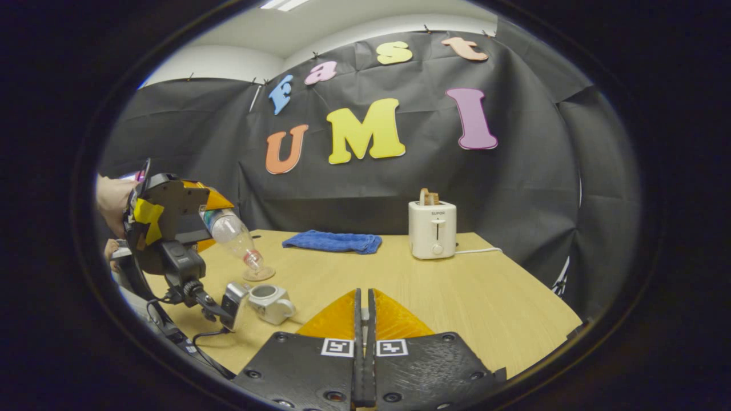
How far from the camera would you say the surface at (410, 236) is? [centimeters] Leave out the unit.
53.8
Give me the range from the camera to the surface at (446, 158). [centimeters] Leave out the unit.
57.9
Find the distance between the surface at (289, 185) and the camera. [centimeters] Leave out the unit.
87.5
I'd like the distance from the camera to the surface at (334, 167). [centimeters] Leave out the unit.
77.9
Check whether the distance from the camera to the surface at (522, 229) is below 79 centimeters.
Yes.
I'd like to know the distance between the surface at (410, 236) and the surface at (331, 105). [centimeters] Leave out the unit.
80.4
